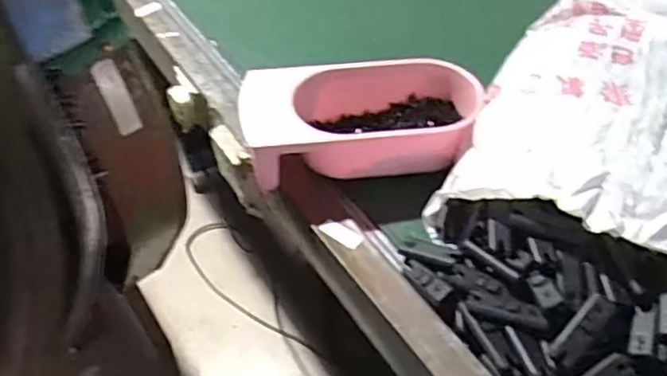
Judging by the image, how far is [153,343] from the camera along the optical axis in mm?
1579

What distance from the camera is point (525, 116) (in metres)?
0.742

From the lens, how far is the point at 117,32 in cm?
58.3

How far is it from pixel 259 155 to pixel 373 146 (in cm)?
14.8

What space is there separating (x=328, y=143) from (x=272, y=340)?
0.907 m

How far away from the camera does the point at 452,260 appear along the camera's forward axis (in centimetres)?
70.0

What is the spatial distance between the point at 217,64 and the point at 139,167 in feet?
1.334

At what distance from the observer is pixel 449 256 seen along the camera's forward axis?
0.704 metres

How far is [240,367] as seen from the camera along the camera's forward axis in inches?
61.93

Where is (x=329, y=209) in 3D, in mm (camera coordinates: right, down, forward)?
(-5, 27, 821)

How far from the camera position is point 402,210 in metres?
0.820

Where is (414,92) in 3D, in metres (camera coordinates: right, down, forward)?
(0.111, -0.131, 0.868)

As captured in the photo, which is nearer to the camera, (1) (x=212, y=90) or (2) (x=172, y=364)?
(1) (x=212, y=90)

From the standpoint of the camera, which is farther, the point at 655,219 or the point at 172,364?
the point at 172,364

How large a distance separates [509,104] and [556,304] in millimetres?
256

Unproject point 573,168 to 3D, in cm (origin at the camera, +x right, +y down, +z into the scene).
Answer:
(24.9, -2.0, 65.7)

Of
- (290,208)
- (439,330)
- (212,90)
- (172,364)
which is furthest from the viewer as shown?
(172,364)

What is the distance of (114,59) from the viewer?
58.8cm

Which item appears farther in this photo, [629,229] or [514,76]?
[514,76]

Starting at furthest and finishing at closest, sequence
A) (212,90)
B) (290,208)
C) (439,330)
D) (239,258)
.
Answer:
(239,258)
(212,90)
(290,208)
(439,330)

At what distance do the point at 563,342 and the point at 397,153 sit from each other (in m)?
0.310

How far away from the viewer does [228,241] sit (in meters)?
1.785

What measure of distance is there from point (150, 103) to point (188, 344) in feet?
3.609
